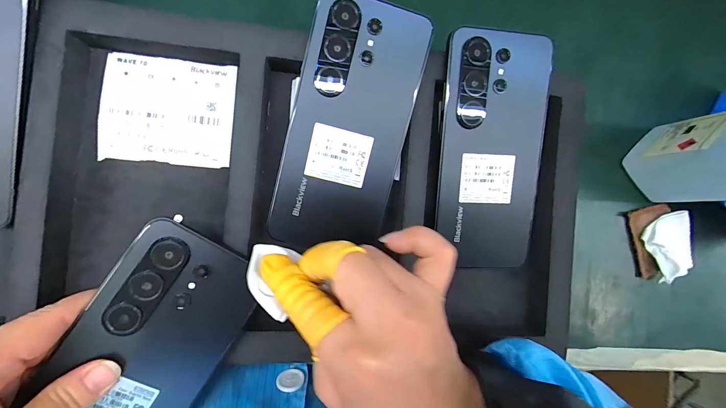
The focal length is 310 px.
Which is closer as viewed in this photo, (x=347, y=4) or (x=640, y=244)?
(x=347, y=4)

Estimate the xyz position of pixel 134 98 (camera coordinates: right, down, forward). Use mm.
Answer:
(-154, -71, 209)

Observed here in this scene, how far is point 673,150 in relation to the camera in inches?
9.42

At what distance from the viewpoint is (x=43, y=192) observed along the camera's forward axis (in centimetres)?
18.4

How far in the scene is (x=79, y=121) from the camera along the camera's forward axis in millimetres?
203

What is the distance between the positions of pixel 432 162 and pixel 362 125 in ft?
0.185

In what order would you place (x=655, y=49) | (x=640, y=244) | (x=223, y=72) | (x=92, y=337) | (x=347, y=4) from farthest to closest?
1. (x=655, y=49)
2. (x=640, y=244)
3. (x=223, y=72)
4. (x=347, y=4)
5. (x=92, y=337)

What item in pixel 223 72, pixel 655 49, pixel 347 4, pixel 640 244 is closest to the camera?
pixel 347 4

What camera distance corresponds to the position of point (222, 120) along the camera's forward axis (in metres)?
0.219

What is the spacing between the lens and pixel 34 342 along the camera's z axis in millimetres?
148

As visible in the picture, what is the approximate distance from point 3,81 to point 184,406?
216 mm

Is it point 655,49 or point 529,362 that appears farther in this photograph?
point 655,49

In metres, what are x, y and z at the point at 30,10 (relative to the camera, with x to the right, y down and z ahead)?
(-0.190, -0.111, 0.177)

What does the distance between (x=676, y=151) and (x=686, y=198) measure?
51mm

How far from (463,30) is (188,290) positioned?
0.784 ft

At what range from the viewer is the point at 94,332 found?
16.5cm

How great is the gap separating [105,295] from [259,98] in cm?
14.3

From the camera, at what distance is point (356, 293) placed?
140mm

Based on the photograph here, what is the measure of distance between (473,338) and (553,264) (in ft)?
0.273

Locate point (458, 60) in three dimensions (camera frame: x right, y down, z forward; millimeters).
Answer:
(65, -98, 211)

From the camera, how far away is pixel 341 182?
21.4 centimetres

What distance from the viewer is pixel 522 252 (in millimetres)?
241
